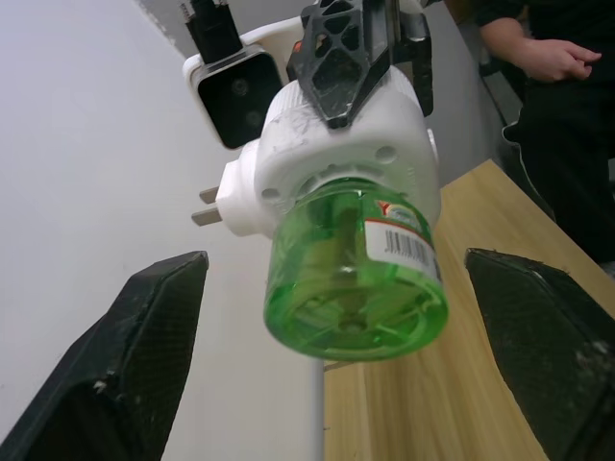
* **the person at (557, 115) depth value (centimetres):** 87.9
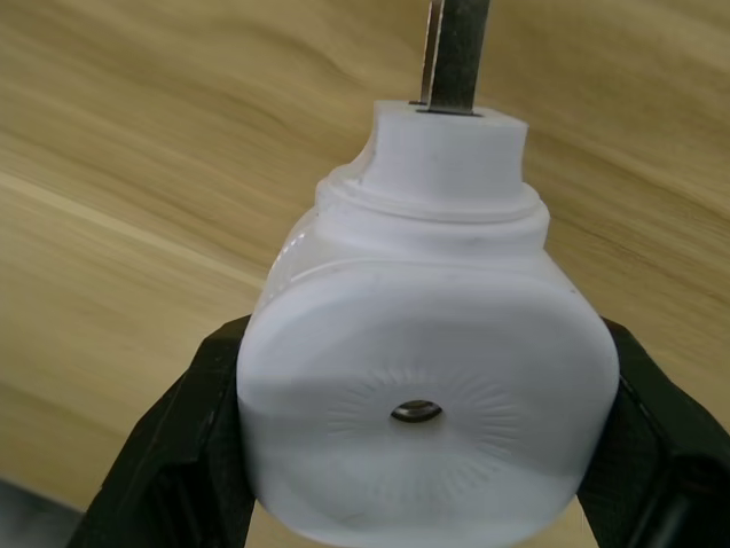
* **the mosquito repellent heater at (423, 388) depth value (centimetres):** 6.5
